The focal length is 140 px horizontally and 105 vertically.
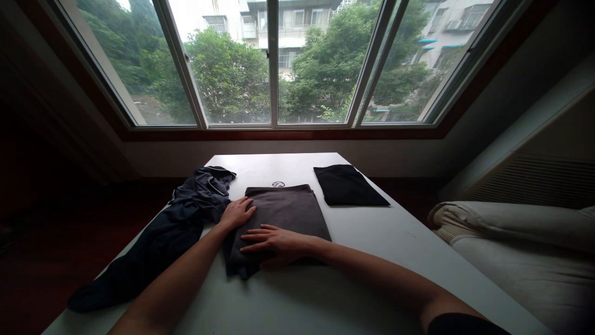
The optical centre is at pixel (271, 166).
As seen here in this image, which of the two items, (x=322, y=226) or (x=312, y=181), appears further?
(x=312, y=181)

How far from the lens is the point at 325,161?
0.929 m

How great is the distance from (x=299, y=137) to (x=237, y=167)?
36.96 inches

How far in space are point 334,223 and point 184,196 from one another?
0.580m

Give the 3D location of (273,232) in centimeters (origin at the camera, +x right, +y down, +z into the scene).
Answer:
(0.5, 24.0, 39.8)

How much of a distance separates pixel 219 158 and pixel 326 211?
2.761 feet

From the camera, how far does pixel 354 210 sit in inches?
20.77

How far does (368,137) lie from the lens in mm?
1577

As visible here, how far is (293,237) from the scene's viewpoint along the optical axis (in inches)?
14.40

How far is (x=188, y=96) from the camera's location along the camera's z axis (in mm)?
1222

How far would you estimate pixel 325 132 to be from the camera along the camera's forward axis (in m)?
1.467

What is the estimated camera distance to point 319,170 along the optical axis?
31.78 inches

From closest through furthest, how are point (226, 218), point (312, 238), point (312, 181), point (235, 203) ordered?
point (312, 238)
point (226, 218)
point (235, 203)
point (312, 181)

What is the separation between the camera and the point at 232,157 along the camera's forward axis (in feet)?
3.508

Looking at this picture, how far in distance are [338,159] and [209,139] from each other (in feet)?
4.265

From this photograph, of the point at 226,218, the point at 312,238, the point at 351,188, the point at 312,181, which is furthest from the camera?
the point at 312,181

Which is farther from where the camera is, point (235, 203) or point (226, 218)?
point (235, 203)

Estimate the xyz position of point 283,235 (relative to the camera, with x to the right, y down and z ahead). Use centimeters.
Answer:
(3.1, 23.6, 37.5)

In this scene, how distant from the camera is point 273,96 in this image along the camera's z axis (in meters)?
1.232

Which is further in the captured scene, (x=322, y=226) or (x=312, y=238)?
(x=322, y=226)

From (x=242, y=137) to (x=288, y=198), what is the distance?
1.141 metres

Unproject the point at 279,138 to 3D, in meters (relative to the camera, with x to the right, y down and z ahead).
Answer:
(0.086, -0.399, 1.528)

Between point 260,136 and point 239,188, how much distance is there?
0.974 metres
